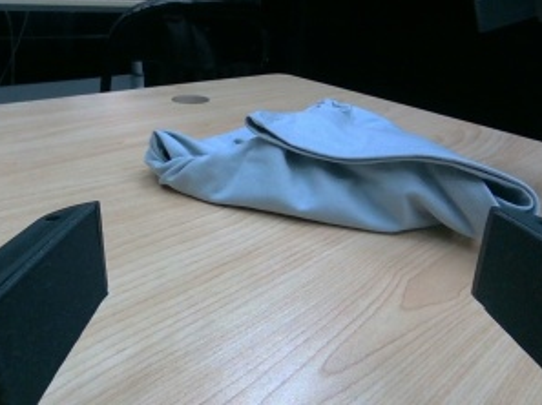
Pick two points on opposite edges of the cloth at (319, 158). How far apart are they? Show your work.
Physical span: about 24.2 cm
Edges: (158, 130), (537, 198)
Span in the image = sqrt((537 - 158)^2 + (198 - 130)^2) = 385 px
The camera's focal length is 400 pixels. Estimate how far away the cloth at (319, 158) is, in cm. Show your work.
Depth = focal length * physical span / span in the image = 400 * 24.2 / 385 = 25.1 cm
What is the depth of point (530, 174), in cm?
35.1
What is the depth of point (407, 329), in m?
0.18
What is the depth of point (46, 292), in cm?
7.1
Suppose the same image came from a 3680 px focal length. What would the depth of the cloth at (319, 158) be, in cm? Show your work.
Depth = focal length * physical span / span in the image = 3680 * 24.2 / 385 = 231.3 cm
